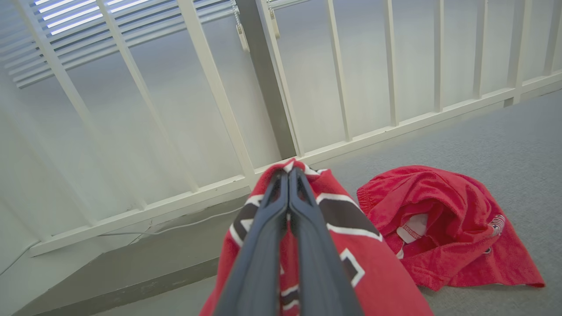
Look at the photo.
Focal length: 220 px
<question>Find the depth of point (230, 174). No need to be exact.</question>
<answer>It's about 100 centimeters away.</answer>
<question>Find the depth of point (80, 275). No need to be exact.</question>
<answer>It's about 79 centimeters away.</answer>
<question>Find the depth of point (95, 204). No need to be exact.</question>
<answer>It's about 91 centimeters away.</answer>
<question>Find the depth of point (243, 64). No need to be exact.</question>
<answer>It's about 85 centimeters away.</answer>
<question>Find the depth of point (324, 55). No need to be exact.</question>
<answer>It's about 86 centimeters away.</answer>
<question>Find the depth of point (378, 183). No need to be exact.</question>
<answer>It's about 29 centimeters away.</answer>
